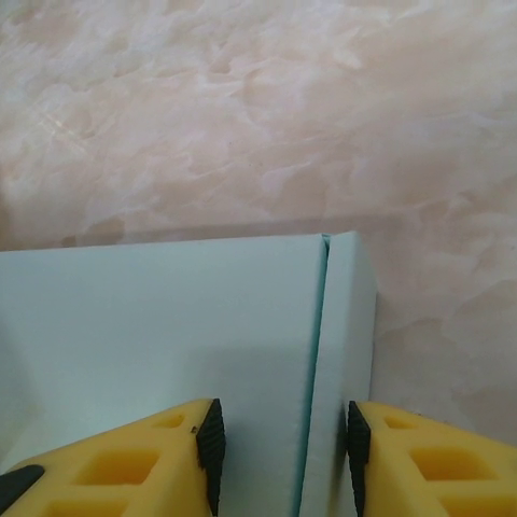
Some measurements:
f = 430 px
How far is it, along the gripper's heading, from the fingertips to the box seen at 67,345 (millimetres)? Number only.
35

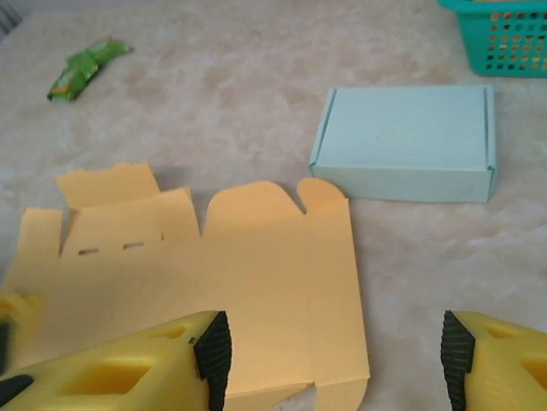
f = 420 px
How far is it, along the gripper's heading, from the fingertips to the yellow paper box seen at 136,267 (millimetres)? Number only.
239

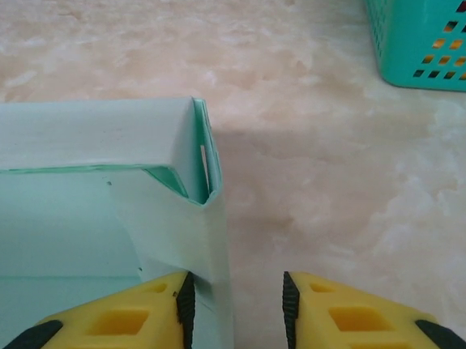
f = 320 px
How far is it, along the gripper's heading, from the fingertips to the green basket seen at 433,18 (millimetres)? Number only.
135

